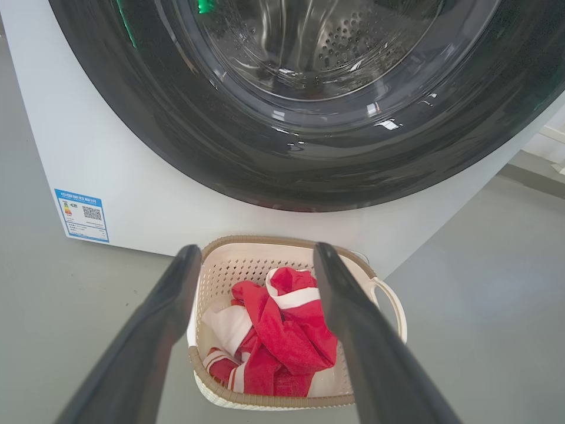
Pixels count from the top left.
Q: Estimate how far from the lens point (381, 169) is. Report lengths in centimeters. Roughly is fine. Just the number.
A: 33
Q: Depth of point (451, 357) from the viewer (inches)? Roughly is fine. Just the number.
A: 22
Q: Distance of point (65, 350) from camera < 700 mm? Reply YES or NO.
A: YES
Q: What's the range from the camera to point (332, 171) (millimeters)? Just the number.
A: 331
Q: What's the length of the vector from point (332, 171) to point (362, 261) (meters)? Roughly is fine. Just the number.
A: 0.20
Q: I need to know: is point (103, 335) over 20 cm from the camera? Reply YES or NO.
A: YES
